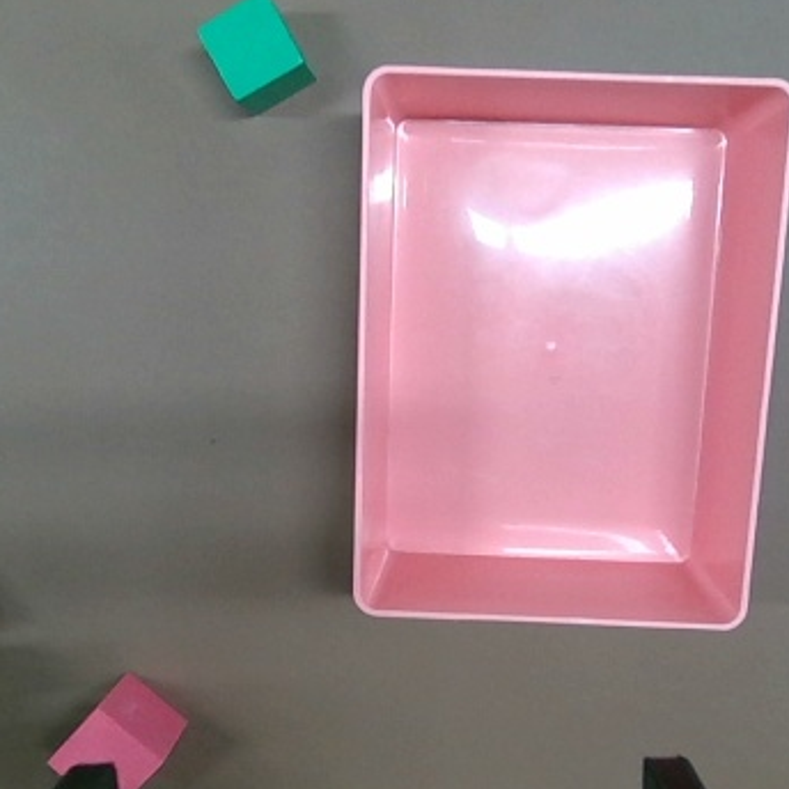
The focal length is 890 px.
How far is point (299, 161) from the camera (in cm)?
59.2
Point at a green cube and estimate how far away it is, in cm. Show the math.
Position in the image: (248, 42)
Opposite edges: (221, 72), (289, 35)
Span in pixels = sqrt((289 - 221)^2 + (72 - 35)^2) = 77 px
Real span ≈ 4.7 cm
Distance from the camera = focal length * real span / span in pixels = 890 * 4.7 / 77 = 54.3 cm
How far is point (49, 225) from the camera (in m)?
0.603
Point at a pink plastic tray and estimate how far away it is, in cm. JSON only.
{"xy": [569, 260], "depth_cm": 59.9}
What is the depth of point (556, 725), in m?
0.664
